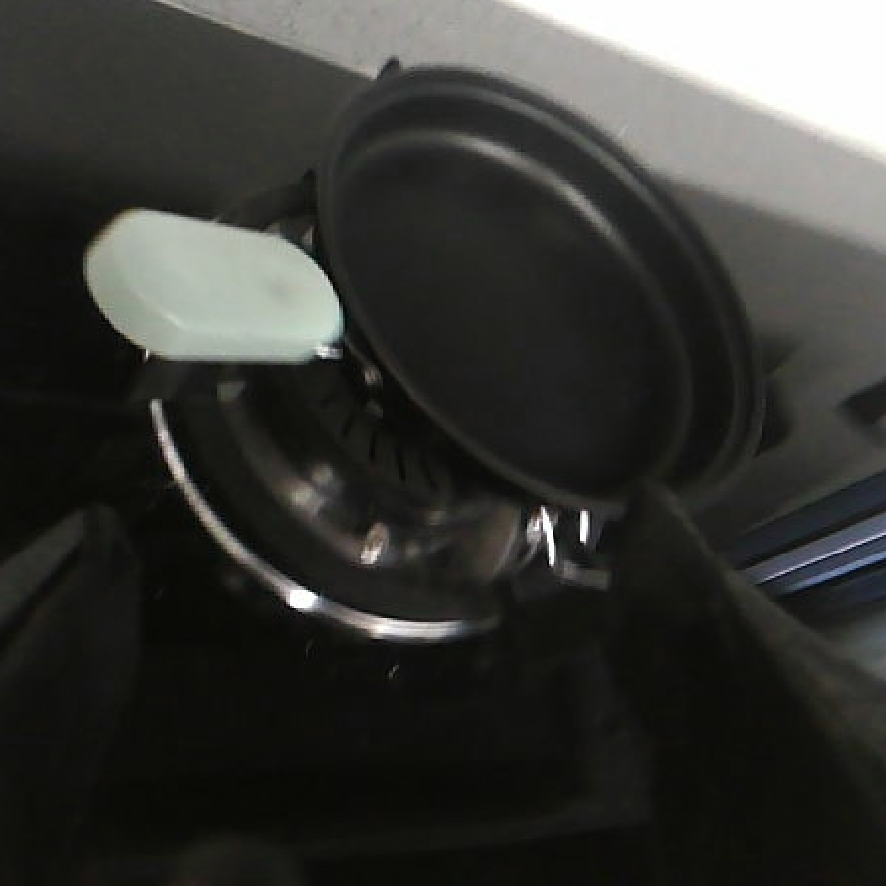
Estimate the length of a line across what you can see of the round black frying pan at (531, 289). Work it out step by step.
Actual span: about 16.0 cm
Edge pixels: (356, 98), (709, 482)
Span in pixels = sqrt((709 - 356)^2 + (482 - 98)^2) = 522 px
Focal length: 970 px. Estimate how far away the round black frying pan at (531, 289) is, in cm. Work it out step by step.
Depth = focal length * actual span / span in pixels = 970 * 16.0 / 522 = 29.7 cm
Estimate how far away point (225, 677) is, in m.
0.284
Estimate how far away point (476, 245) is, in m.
0.326
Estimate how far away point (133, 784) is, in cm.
25.8
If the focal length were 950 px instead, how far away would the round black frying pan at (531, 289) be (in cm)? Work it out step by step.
Depth = focal length * actual span / span in pixels = 950 * 16.0 / 522 = 29.1 cm
